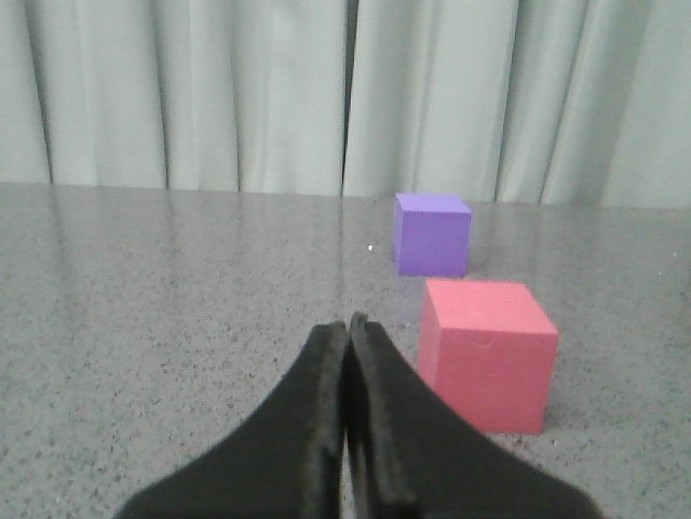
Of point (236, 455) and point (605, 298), point (236, 455) is higher.
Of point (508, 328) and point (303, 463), point (303, 463) is higher.
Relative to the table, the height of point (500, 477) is 14 cm.
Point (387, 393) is 13 cm above the table.
